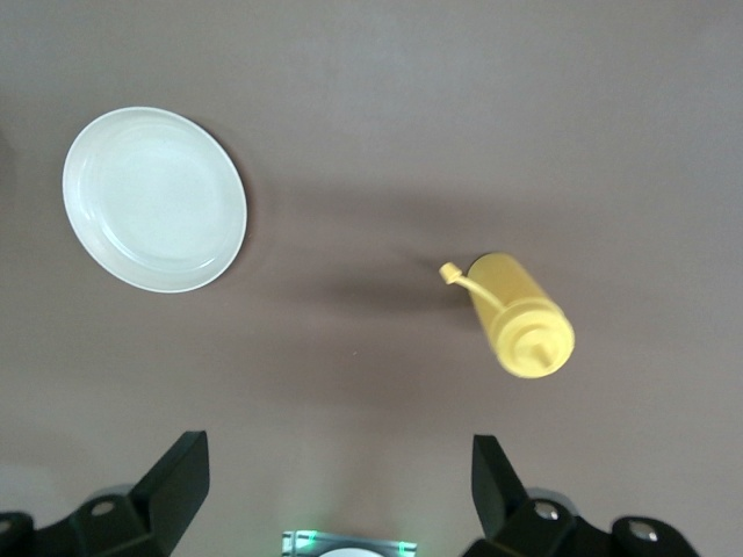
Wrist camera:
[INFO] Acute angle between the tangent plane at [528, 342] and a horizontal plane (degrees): 15
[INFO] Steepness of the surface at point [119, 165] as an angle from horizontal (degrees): 9
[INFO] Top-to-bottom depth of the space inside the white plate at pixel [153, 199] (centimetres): 1.7
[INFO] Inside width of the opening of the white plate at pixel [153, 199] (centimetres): 18.7
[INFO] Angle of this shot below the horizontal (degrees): 70
